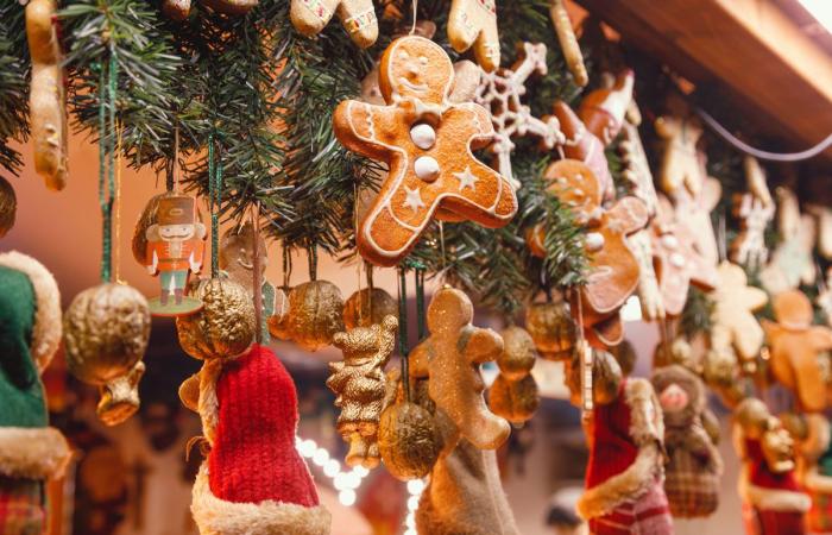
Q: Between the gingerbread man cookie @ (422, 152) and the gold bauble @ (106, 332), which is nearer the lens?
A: The gold bauble is nearer the lens.
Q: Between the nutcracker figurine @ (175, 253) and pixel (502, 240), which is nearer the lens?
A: The nutcracker figurine @ (175, 253) is nearer the lens.
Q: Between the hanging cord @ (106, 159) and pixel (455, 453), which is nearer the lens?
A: The hanging cord @ (106, 159) is nearer the lens.
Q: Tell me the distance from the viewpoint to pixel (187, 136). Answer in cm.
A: Maybe 64.6 centimeters.
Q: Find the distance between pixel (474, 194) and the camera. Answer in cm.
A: I'd estimate 63.1 centimeters.
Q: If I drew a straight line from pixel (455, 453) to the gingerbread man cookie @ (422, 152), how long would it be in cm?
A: About 15.9 centimeters apart.
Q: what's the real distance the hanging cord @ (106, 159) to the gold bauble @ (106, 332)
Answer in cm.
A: Just about 8.0 centimeters.
